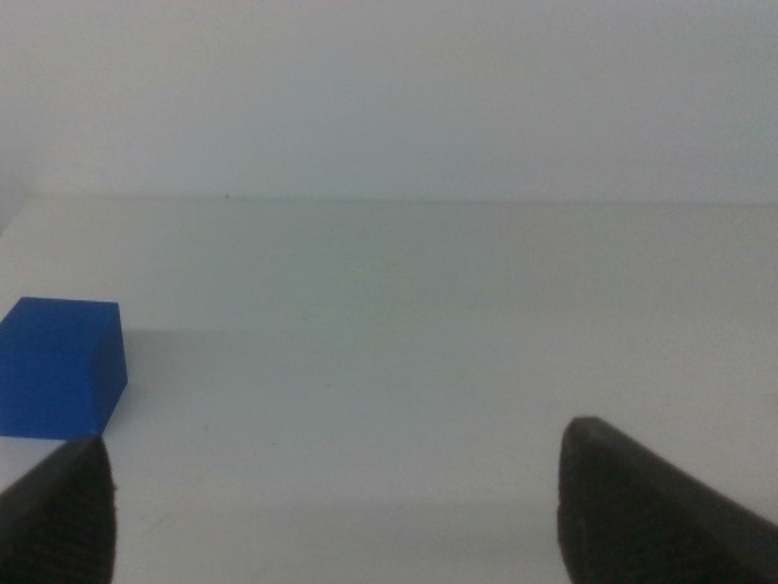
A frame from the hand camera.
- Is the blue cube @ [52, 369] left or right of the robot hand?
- For the blue cube @ [52, 369], it's left.
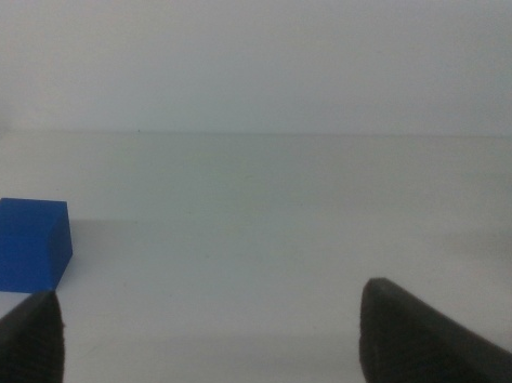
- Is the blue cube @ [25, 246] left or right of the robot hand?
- For the blue cube @ [25, 246], it's left.
